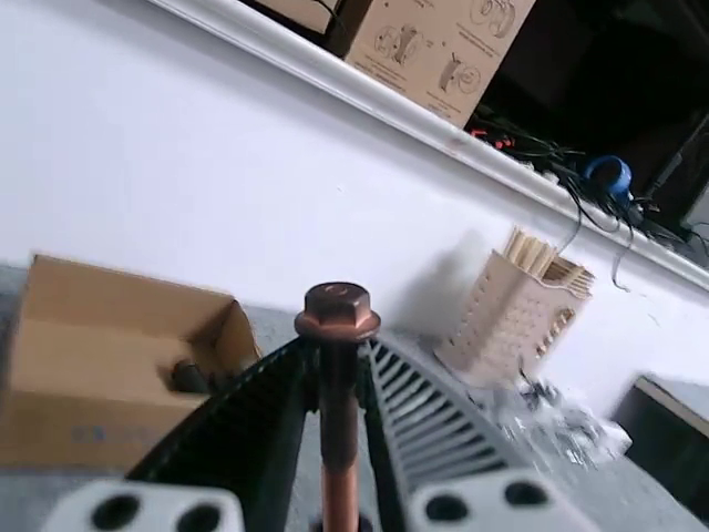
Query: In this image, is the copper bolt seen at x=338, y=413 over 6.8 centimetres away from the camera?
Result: yes
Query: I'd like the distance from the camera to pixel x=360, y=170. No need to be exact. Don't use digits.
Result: fifty-six centimetres
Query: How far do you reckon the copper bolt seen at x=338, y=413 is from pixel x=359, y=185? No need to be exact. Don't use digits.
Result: forty-six centimetres
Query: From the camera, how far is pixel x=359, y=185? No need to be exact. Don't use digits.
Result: fifty-six centimetres
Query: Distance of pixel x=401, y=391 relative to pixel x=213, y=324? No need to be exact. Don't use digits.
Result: thirty-three centimetres
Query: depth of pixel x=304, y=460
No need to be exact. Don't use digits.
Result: thirty-four centimetres
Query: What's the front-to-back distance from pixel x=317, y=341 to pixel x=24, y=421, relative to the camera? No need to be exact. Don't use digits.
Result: twelve centimetres
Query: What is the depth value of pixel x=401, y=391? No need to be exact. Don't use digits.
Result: eleven centimetres
